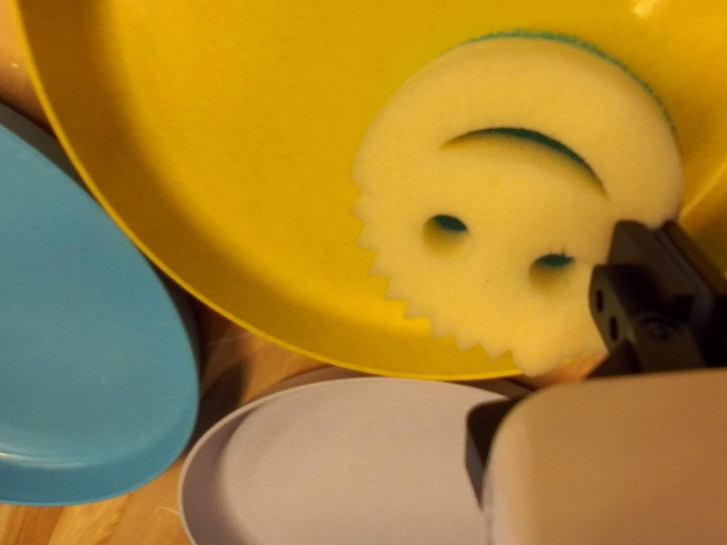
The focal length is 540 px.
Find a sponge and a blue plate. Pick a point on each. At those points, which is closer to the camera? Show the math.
Sponge: pixel (519, 154), depth: about 15.0 cm
Blue plate: pixel (74, 370), depth: about 27.0 cm
Depths: 15.0 < 27.0
Closer: sponge
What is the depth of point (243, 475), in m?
0.307
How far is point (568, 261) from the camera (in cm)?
17.3
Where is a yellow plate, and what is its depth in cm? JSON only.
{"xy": [216, 97], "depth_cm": 18.8}
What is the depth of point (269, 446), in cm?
29.2
